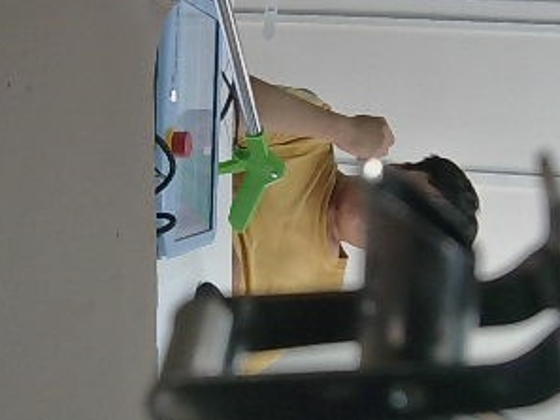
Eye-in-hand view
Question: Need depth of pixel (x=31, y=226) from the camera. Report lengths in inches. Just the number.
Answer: 17.7

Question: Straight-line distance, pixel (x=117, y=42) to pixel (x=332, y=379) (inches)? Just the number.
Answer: 16.8

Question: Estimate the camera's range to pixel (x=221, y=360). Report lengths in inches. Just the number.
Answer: 7.5

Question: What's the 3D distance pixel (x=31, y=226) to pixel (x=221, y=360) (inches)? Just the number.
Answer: 11.2

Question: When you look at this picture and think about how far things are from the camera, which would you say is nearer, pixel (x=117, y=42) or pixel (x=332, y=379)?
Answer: pixel (x=332, y=379)

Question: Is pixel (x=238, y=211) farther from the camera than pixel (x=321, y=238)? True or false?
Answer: False

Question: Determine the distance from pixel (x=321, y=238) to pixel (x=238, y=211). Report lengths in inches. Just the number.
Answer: 20.3

